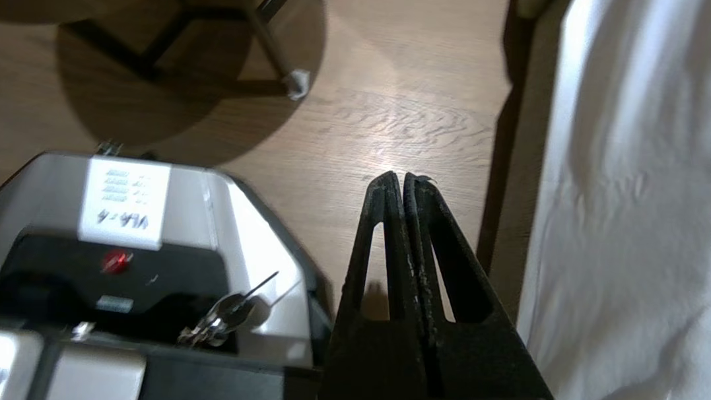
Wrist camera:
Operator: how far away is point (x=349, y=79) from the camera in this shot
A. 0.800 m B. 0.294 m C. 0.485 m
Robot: A.
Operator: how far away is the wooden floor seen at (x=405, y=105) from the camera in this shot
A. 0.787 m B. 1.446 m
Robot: A.
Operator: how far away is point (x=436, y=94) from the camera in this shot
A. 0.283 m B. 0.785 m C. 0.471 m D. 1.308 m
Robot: B.
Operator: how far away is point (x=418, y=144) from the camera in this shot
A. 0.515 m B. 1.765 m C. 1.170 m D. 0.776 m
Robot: D.
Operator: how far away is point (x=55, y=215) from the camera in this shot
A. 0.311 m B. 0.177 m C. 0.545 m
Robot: C.
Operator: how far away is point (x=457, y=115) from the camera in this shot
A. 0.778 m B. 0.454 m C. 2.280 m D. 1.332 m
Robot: A.
